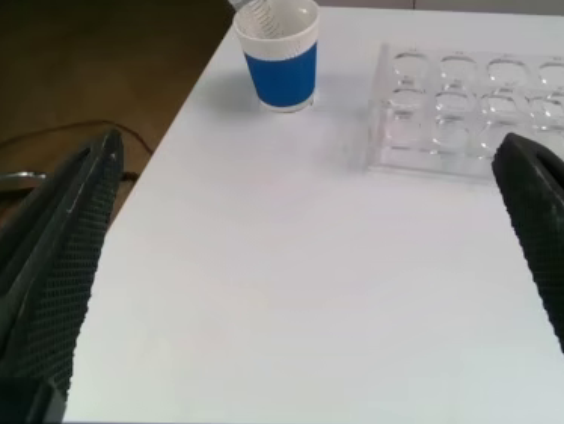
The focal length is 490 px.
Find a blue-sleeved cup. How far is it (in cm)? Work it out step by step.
Position in the image: (279, 58)
Edge pixels: (243, 52), (315, 52)
Size in the image = 315 - 243 = 72 px
Physical size ≈ 6.5 cm
Depth = focal length * physical size / size in the image = 490 * 6.5 / 72 = 44.2 cm
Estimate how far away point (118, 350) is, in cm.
34.8
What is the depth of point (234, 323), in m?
0.349
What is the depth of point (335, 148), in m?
0.444
